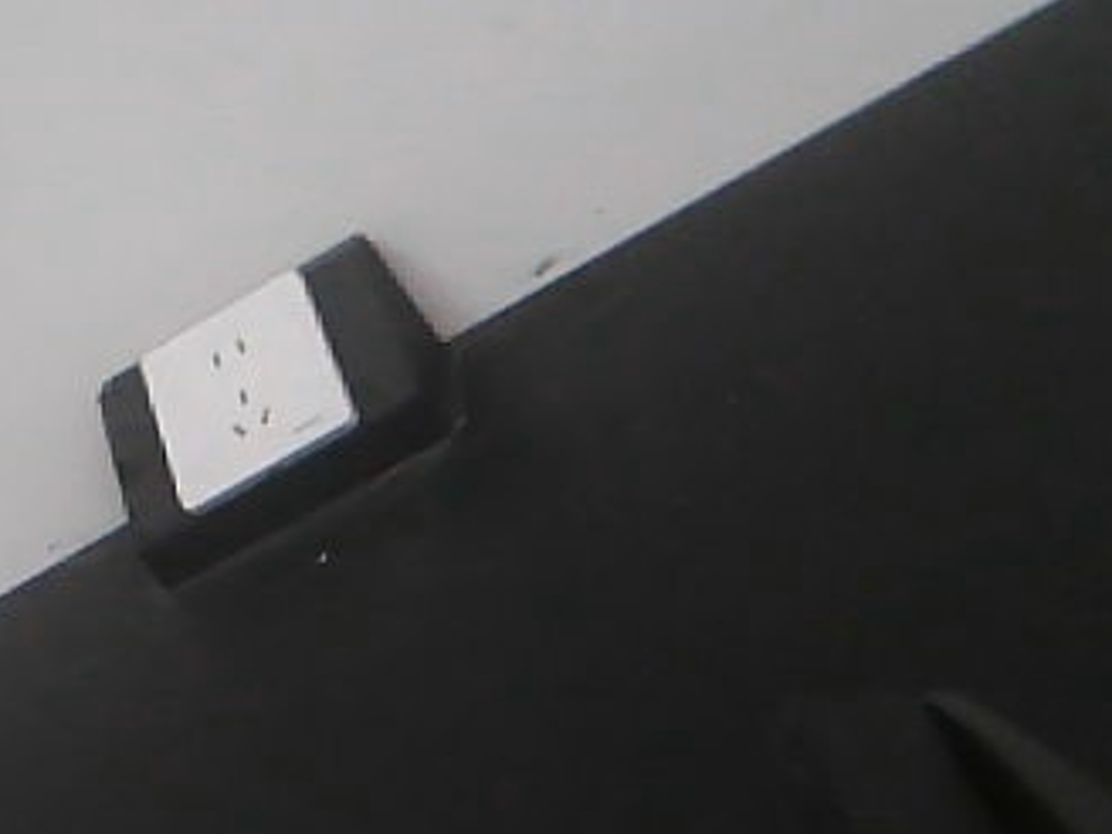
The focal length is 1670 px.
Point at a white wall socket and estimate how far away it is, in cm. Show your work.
Location: (242, 388)
Opposite edges: (160, 439), (332, 342)
Size in the image = sqrt((332 - 160)**2 + (439 - 342)**2) = 197 px
Actual size ~ 8.6 cm
Depth = focal length * actual size / size in the image = 1670 * 8.6 / 197 = 72.9 cm
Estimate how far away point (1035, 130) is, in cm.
59.2
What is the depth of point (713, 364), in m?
0.593
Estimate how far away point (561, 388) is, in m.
0.644
